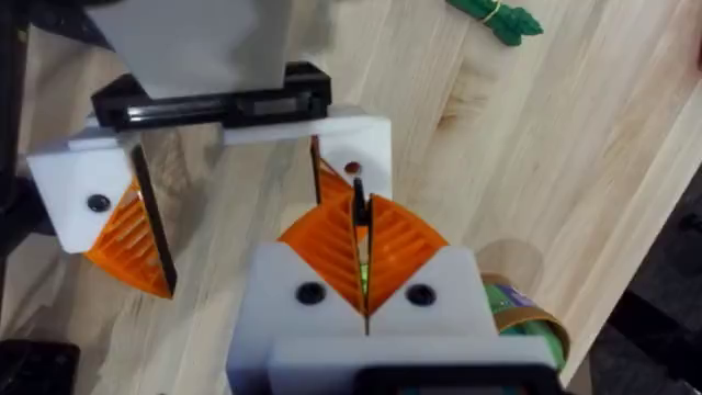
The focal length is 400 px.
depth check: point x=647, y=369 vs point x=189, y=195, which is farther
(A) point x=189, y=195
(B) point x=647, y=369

B

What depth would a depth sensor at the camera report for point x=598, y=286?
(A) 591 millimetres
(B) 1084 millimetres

A

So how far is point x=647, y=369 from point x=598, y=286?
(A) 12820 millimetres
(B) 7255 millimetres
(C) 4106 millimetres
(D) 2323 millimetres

D

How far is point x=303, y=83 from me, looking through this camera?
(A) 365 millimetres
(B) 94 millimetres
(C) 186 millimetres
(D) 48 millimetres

C

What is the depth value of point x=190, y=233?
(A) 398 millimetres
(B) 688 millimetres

A

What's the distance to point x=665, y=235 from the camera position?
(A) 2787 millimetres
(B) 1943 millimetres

B

